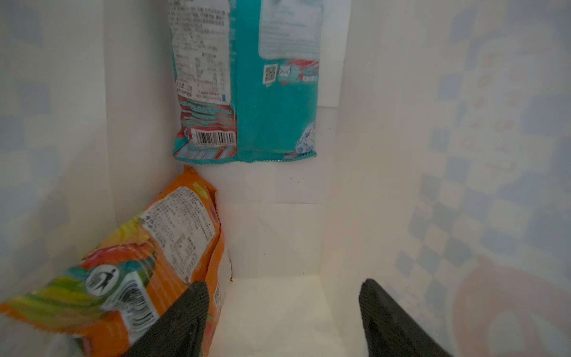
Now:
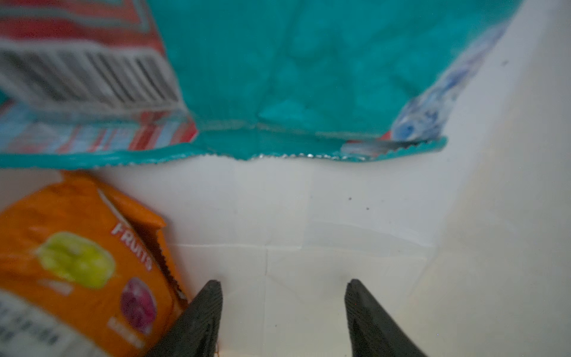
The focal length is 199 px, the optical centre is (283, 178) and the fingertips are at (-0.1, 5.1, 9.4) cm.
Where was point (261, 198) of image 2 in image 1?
[255, 179]
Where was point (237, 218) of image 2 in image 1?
[246, 188]
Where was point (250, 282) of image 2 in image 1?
[250, 225]
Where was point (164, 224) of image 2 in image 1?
[217, 190]
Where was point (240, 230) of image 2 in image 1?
[247, 195]
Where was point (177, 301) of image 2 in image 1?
[220, 229]
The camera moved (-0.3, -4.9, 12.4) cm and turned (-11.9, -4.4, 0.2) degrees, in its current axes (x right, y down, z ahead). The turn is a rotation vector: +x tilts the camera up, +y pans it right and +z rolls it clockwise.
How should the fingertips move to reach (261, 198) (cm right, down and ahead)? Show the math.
Match in image 1: (255, 179)
Lens distortion: small
With the camera's turn undone = (255, 179) rotated by (11.9, 4.4, -0.2) degrees = (270, 137)
Shift in y = 137 − 198 = -61 px
Pixels from centre = 137 − 178 = -41 px
Depth = (focal length × move down − pixels from centre × move ahead) / shift = (199 × (-4.9) − (-41) × 12.4) / (-61) = (-975.1 − (-508.4)) / (-61) = -466.7 / (-61) = 7.7 cm
Right of the camera = (x − centre x) × depth / focal length = (261 − 283) × 7.7 / 199 = -0.9 cm
Down from the camera = (y − centre y) × depth / focal length = (198 − 178) × 7.7 / 199 = 0.8 cm
Offset = (right, down, depth) − fingertips = (-0.9, 0.8, 7.7) − (-0.1, 5.1, 9.4) = (-0.8, -4.3, -1.7) cm
If I closed now, would that point be between the fingertips? no
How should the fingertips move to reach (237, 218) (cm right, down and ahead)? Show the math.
Match in image 1: (246, 188)
Lens distortion: small
With the camera's turn undone = (246, 188) rotated by (11.9, 4.4, -0.2) degrees = (261, 147)
Shift in y = 147 − 218 = -71 px
Pixels from centre = 147 − 178 = -31 px
Depth = (focal length × move down − pixels from centre × move ahead) / shift = (199 × (-4.9) − (-31) × 12.4) / (-71) = (-975.1 − (-384.4)) / (-71) = -590.7 / (-71) = 8.3 cm
Right of the camera ≈ -1.9 cm
Down from the camera ≈ 1.5 cm
Offset = (right, down, depth) − fingertips = (-1.9, 1.5, 8.3) − (-0.1, 5.1, 9.4) = (-1.8, -3.6, -1.1) cm
If I closed now, would that point be between the fingertips? no
